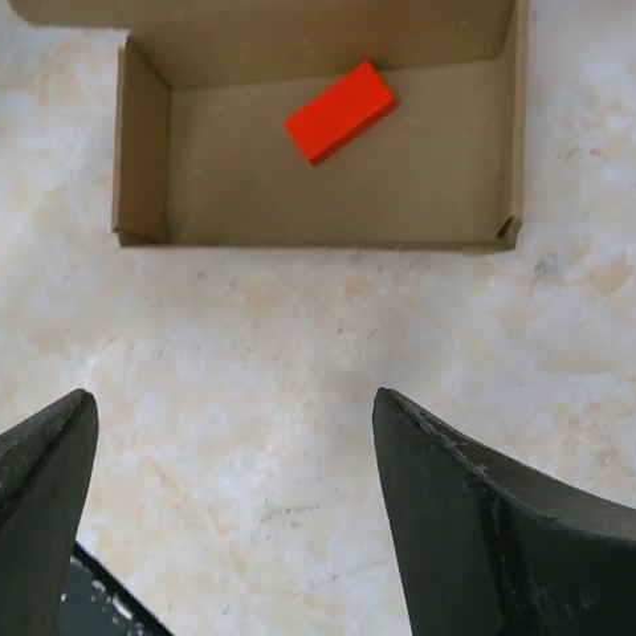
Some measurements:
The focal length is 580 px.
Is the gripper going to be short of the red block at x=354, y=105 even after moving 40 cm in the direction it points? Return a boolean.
false
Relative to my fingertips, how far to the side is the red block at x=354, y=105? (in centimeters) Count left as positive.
-5.4
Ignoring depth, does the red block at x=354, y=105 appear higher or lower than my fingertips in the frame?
higher
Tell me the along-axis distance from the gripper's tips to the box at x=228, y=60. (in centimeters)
20.8
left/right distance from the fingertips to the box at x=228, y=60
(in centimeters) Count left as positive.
+0.7
